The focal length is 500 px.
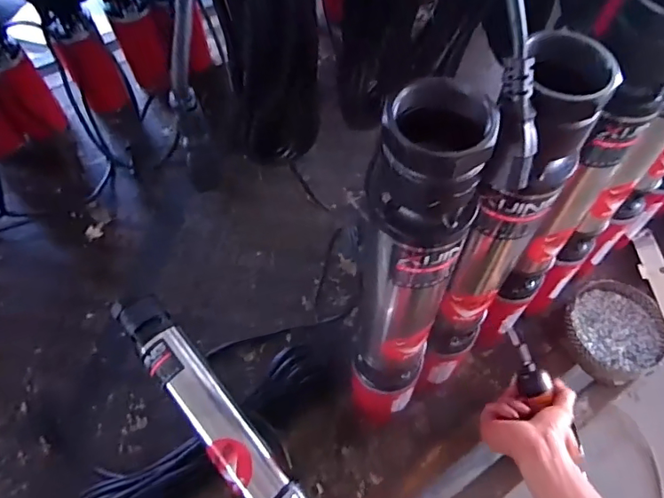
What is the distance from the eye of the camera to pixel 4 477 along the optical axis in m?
0.651

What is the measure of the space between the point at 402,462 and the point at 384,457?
24 mm

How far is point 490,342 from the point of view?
2.375 ft

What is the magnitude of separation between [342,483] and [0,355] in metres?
0.507

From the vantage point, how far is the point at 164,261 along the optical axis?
2.610 ft

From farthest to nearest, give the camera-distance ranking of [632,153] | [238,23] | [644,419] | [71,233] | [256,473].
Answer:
[644,419]
[71,233]
[256,473]
[632,153]
[238,23]

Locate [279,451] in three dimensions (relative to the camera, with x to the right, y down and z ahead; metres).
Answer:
(-0.062, 0.241, 0.607)

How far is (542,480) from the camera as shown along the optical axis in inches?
19.89

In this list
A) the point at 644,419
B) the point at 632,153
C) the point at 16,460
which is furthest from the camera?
the point at 644,419

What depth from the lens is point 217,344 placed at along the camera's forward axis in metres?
0.744

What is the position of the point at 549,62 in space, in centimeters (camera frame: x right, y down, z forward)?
(12.3, -10.5, 27.5)

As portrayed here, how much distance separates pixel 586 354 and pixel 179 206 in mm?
673

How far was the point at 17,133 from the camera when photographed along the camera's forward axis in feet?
2.986

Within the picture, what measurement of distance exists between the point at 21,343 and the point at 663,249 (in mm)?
1006

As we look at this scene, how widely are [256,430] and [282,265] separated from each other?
0.882 ft

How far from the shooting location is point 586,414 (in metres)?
0.672

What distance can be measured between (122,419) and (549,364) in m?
0.602

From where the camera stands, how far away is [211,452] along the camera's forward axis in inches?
22.92

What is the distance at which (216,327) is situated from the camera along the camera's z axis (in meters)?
0.756

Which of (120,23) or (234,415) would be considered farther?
(120,23)

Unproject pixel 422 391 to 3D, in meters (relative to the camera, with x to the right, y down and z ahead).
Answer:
(0.124, 0.195, 0.681)

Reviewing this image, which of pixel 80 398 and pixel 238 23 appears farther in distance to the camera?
pixel 80 398

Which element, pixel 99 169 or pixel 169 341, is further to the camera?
pixel 99 169
